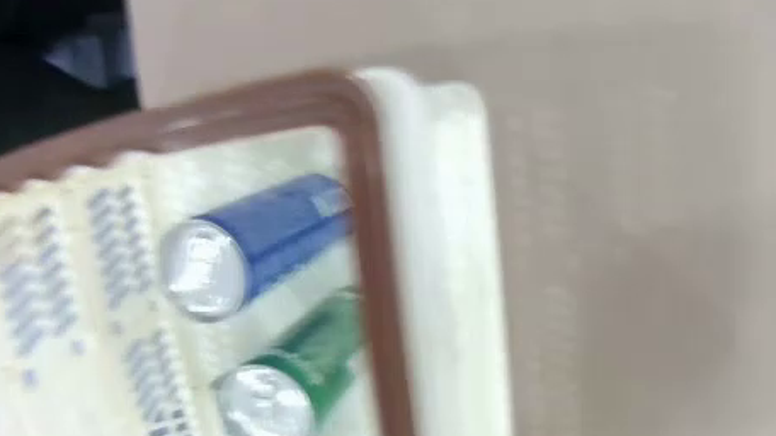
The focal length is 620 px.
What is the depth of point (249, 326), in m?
0.433
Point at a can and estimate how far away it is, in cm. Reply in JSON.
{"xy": [233, 251], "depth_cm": 26.4}
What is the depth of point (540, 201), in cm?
35.3
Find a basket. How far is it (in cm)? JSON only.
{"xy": [79, 373], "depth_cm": 34.3}
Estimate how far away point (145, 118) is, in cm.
17.6
